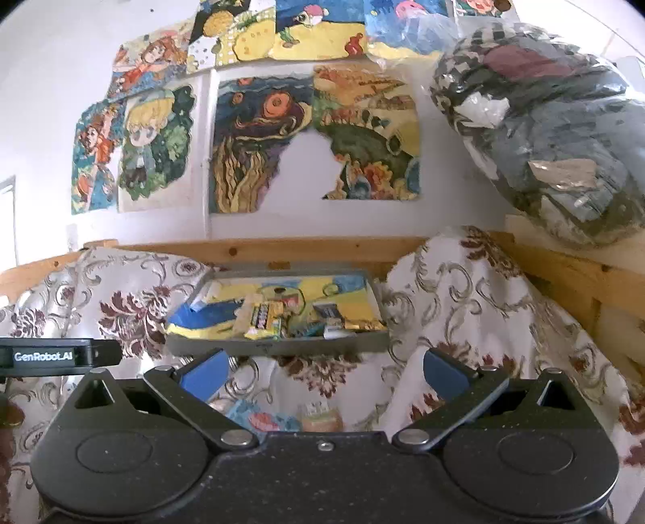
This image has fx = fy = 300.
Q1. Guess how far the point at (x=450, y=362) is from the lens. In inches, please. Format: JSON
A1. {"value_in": 4.1}

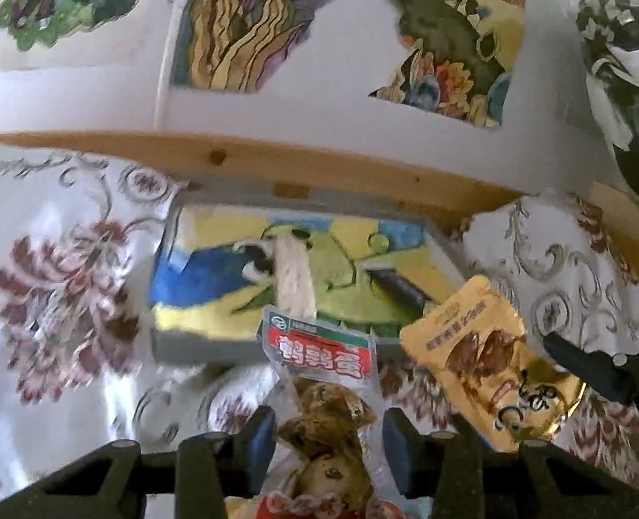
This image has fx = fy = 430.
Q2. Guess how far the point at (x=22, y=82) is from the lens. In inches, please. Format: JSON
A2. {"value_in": 19.3}

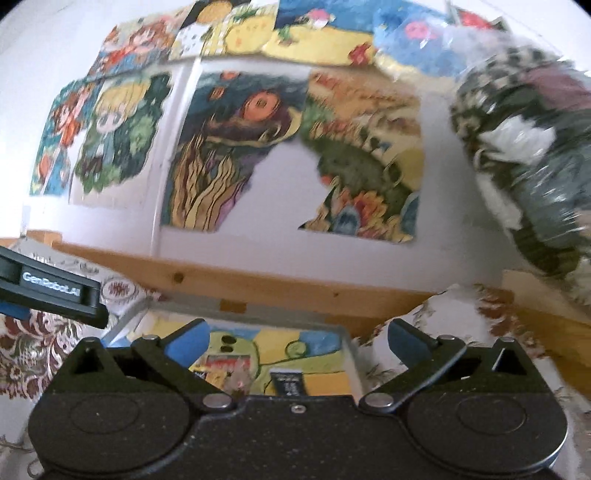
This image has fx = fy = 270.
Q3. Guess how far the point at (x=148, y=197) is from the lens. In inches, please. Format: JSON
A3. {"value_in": 20.9}

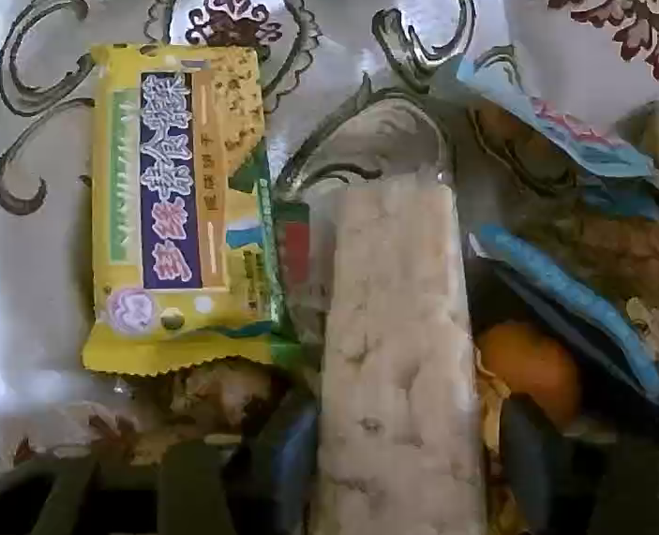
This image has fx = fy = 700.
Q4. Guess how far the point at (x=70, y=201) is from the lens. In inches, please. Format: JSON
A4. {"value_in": 7.9}

